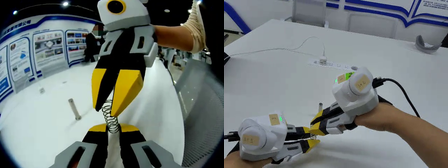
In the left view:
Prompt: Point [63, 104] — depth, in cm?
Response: I'd say 23.0 centimetres.

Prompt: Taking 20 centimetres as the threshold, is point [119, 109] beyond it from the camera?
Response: No.

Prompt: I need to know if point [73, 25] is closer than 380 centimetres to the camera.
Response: Yes.

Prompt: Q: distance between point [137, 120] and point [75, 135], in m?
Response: About 0.139 metres.

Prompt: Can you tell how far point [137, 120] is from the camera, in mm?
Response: Close to 157 millimetres.

